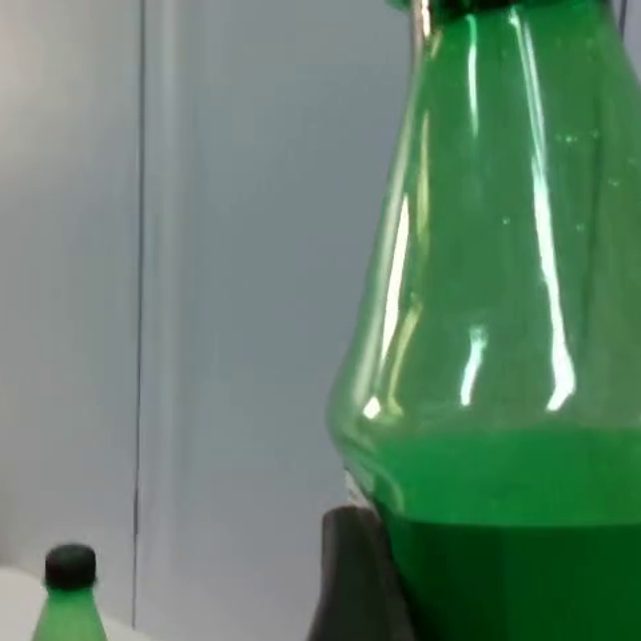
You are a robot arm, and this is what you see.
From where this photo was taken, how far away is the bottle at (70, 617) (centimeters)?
46.4 centimeters.
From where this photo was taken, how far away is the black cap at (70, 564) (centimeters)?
46.5 centimeters.
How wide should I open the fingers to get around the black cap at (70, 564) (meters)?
0.028 meters.
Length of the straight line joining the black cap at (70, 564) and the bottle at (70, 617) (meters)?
0.030 meters.
